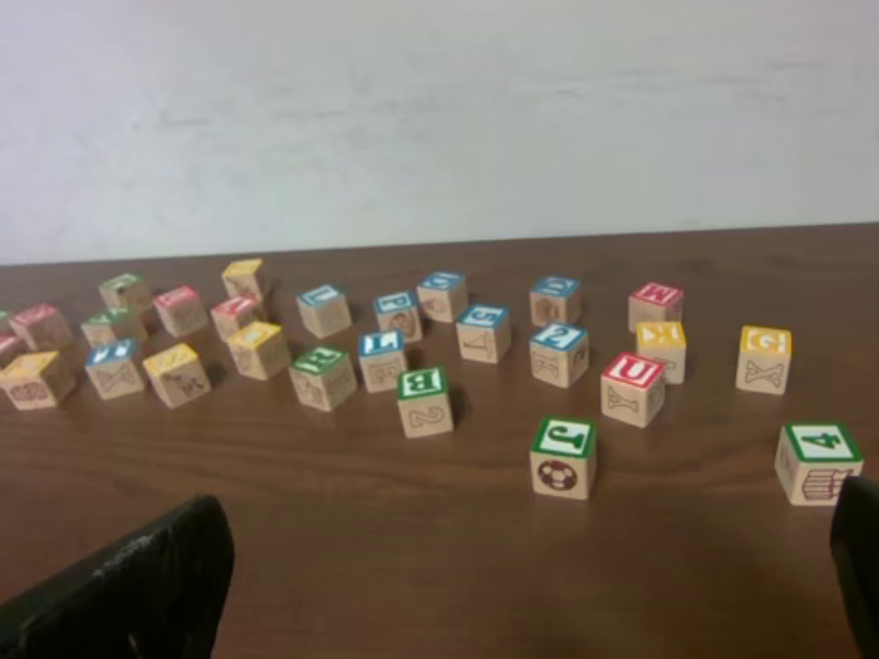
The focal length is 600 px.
Which way would a fan aimed from the block located at (819, 456) at the cube located at (423, 390) push the air, left or right as seen by the camera? Return JSON.
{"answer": "left"}

Tap the block located at (819, 456) on its left side, camera view. Does the block located at (819, 456) end up closer or farther, relative to the cube located at (423, 390)? Return JSON.
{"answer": "farther"}

